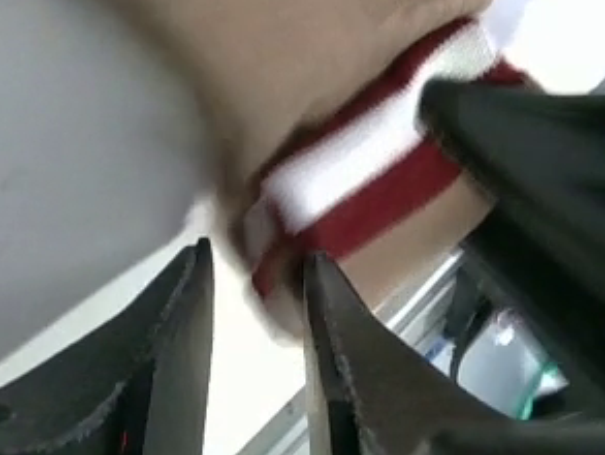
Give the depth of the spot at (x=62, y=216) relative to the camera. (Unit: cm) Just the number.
12.9
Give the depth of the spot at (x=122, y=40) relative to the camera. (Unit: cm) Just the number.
11.7
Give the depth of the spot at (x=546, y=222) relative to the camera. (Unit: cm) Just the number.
16.0
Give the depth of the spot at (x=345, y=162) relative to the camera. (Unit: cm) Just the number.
15.8
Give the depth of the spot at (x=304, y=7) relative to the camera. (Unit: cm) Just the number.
13.9
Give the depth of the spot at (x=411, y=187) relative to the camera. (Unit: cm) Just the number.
16.5
